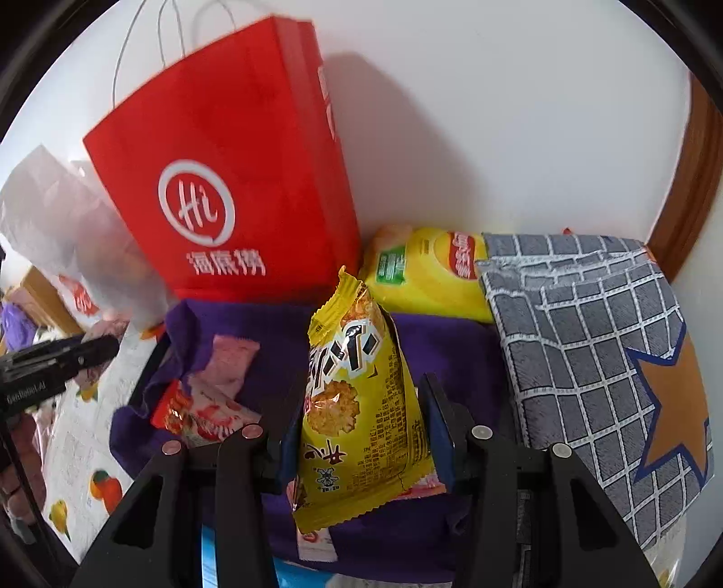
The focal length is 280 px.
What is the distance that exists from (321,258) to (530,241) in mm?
208

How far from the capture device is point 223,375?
0.230 metres

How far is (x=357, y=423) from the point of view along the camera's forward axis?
8.1 centimetres

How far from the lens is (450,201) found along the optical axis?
286 mm

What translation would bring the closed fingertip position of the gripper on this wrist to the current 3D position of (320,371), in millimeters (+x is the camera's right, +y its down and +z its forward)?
(-16, -17, -45)

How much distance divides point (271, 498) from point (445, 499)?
0.131m

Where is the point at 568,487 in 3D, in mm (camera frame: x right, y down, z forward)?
(52, 47, 46)

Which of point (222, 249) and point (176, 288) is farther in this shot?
point (176, 288)

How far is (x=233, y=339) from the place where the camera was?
263mm

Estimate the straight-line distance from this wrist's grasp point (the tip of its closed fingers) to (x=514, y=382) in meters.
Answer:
0.108

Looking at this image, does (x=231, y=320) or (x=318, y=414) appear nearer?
(x=318, y=414)

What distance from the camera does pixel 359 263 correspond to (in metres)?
0.302

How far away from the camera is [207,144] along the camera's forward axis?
0.142m

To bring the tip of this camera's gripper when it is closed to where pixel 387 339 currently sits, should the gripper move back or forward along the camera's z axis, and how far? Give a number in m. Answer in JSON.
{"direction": "back", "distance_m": 0.041}

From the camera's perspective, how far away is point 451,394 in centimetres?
20.8

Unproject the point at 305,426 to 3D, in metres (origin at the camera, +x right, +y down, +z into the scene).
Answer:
(-0.019, 0.038, 0.082)

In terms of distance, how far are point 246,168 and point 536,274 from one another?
0.865 ft

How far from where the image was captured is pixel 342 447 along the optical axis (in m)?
0.080

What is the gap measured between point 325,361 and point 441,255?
215 millimetres

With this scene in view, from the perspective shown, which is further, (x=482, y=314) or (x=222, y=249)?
(x=482, y=314)

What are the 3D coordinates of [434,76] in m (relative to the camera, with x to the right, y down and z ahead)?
(0.062, -0.211, 0.183)

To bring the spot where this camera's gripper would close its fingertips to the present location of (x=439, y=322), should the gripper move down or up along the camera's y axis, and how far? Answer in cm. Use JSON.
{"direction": "up", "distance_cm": 2.4}

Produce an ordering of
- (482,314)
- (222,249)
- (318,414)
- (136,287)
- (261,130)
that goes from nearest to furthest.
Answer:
(318,414) → (261,130) → (222,249) → (482,314) → (136,287)

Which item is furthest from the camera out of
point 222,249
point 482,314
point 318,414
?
point 482,314

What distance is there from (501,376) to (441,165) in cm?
21.3

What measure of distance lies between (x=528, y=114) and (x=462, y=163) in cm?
9.6

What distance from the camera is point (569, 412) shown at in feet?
0.517
